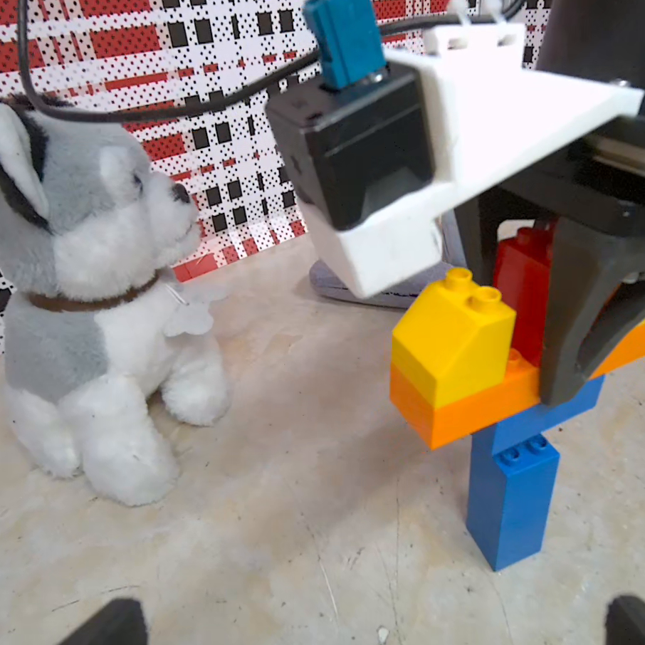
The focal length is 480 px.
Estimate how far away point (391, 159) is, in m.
0.114
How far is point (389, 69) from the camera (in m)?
0.111
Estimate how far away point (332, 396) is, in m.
0.400
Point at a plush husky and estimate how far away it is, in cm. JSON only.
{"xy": [94, 226], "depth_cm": 26.7}
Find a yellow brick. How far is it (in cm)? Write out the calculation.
Position in the image: (450, 339)
Opposite edges: (412, 385), (499, 298)
Apparent span = sqrt((499 - 412)^2 + (385 - 298)^2) = 123 px
True span: about 4.2 cm
Distance = focal length * true span / apparent span = 480 * 4.2 / 123 = 16.4 cm
